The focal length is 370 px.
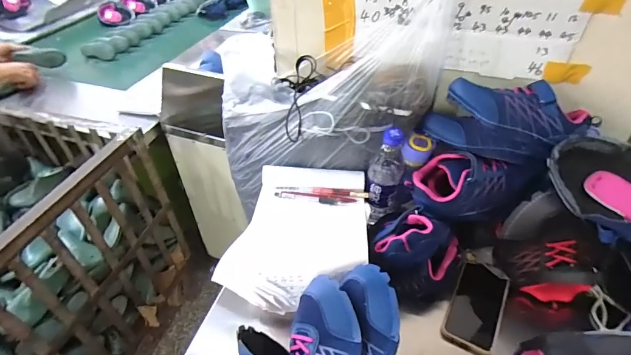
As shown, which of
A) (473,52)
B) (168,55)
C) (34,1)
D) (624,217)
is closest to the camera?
(624,217)

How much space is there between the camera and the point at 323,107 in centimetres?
64.0

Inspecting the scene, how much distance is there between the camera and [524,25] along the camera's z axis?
0.567 metres

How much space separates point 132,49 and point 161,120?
668 millimetres

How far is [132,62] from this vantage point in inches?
61.17

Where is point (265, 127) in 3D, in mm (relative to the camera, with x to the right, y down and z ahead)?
(-98, -99, 726)

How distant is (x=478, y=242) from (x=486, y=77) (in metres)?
0.295

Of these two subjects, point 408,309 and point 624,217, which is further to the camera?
point 408,309

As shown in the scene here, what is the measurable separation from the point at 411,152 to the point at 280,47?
327mm

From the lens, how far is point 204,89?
3.527ft

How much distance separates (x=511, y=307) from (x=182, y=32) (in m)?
1.801

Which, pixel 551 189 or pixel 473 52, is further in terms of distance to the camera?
pixel 473 52

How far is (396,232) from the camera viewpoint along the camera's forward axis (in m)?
0.615

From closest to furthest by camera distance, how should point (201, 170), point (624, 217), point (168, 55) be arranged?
point (624, 217) → point (201, 170) → point (168, 55)

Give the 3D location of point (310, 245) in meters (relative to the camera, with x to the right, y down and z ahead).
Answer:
(-0.009, 0.112, 0.609)

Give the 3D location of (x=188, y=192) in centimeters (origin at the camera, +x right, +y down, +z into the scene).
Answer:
(-44.9, 5.2, 129.5)

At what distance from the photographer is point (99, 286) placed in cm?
96.1

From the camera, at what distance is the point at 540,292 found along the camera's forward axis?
1.997 feet

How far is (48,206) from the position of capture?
2.615 ft

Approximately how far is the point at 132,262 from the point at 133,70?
86.6 cm

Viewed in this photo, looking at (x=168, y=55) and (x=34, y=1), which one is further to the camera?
(x=34, y=1)

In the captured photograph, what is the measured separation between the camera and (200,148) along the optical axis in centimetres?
112.9

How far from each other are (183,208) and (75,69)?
75.8 cm
